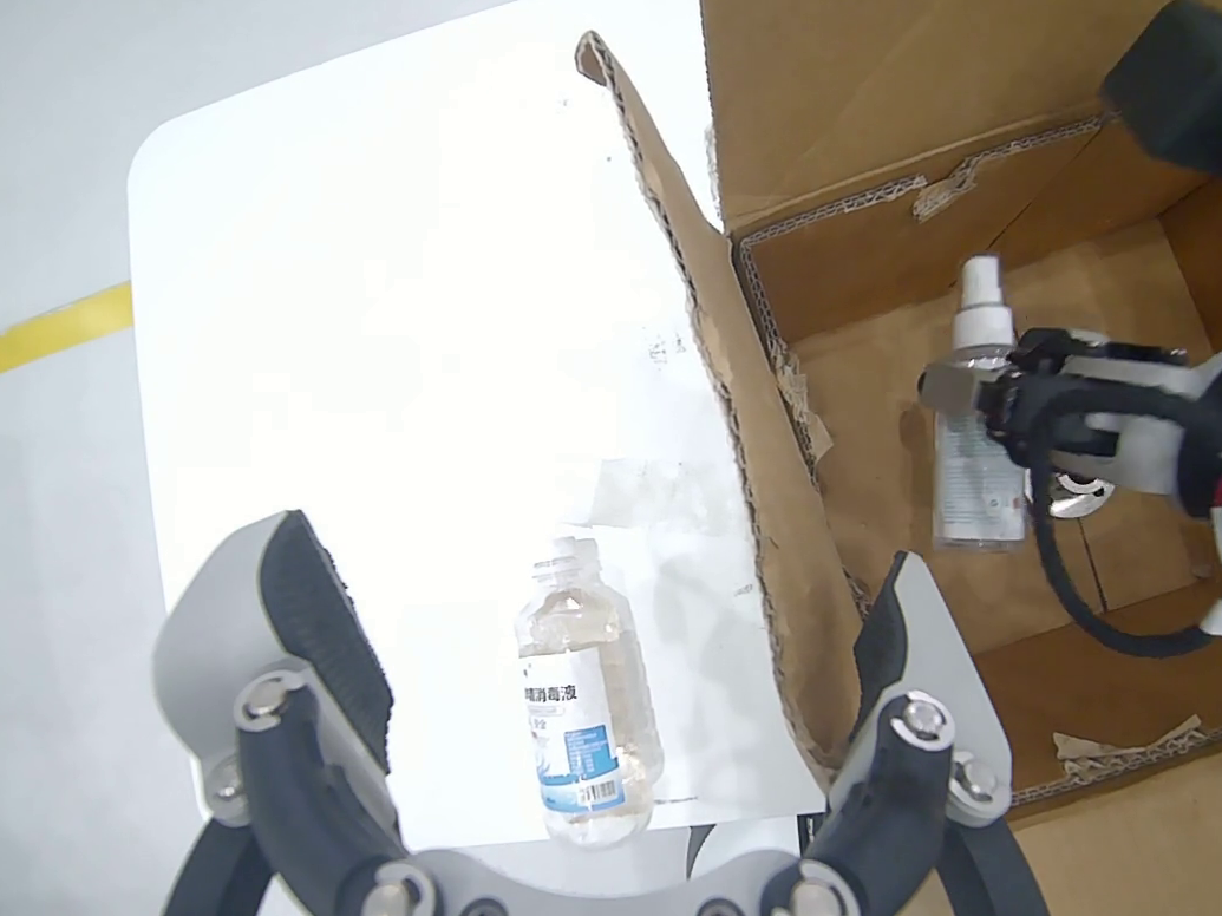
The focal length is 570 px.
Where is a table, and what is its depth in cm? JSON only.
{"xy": [350, 256], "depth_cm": 40.4}
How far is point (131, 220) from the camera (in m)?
0.431
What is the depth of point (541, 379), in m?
0.385
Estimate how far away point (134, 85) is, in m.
1.131
